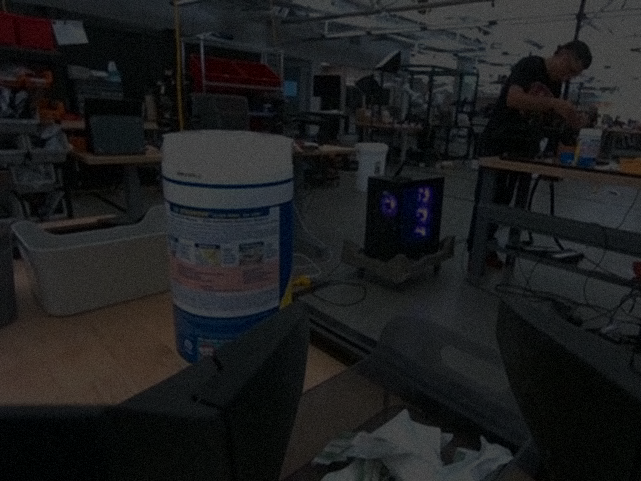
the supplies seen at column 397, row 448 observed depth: 27 cm
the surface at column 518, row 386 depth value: 9 cm
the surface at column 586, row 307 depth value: 233 cm
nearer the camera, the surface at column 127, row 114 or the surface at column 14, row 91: the surface at column 14, row 91
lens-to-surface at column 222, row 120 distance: 329 cm
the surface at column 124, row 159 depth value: 259 cm
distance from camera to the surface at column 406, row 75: 483 cm
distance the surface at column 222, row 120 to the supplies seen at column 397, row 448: 328 cm
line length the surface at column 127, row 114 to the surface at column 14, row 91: 52 cm
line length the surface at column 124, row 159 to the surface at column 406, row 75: 336 cm
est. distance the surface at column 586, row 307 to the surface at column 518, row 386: 270 cm
